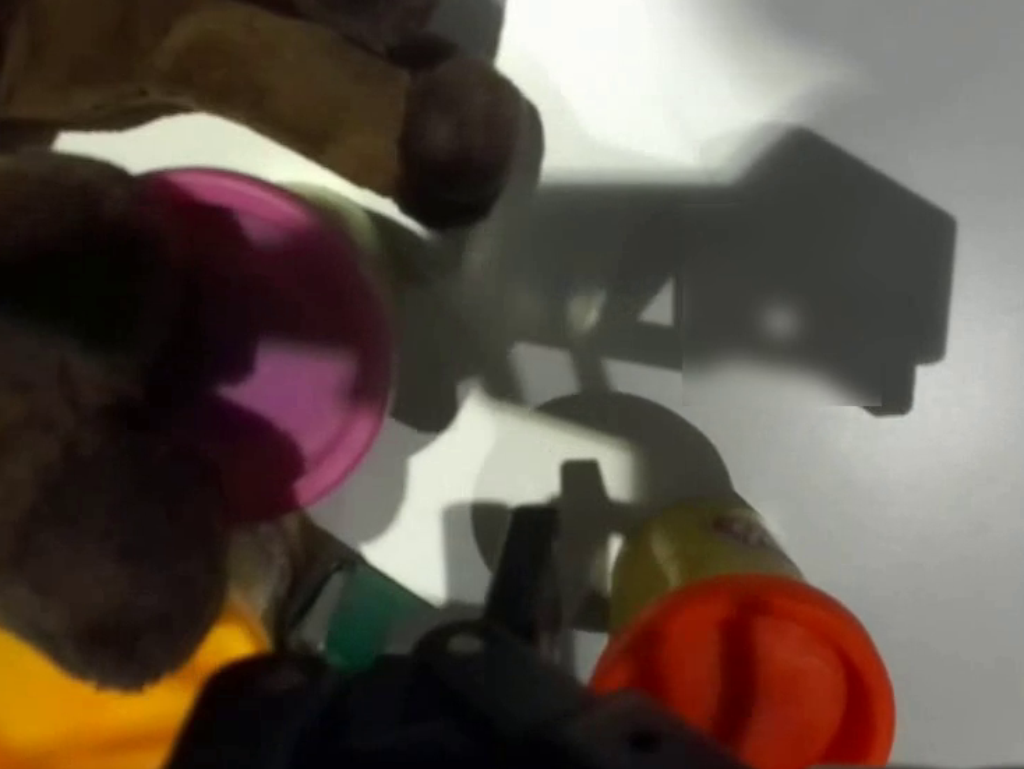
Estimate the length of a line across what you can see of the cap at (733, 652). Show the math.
Actual span ≈ 4.4 cm
Edges: (646, 609), (893, 733)
Apparent span = √((893 − 646)² + (733 − 609)²) = 276 px
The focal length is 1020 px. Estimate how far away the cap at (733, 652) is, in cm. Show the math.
Depth = focal length × actual span ÷ apparent span = 1020 × 4.4 ÷ 276 = 16.3 cm
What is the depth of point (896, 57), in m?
0.19
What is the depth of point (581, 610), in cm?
22.0
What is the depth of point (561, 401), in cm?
20.5
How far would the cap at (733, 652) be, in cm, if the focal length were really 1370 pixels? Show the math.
Depth = focal length × actual span ÷ apparent span = 1370 × 4.4 ÷ 276 = 21.8 cm
